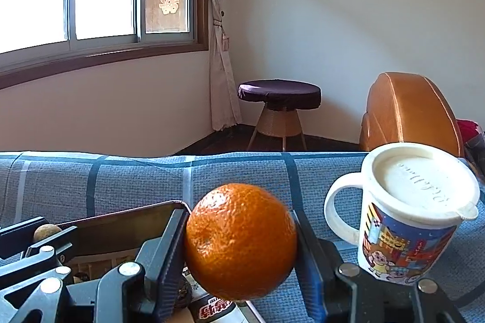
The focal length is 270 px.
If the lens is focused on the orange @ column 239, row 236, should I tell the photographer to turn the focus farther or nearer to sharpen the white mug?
farther
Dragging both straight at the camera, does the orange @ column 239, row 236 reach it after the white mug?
no
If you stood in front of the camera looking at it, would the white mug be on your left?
yes
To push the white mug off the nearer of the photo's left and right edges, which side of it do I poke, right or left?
left
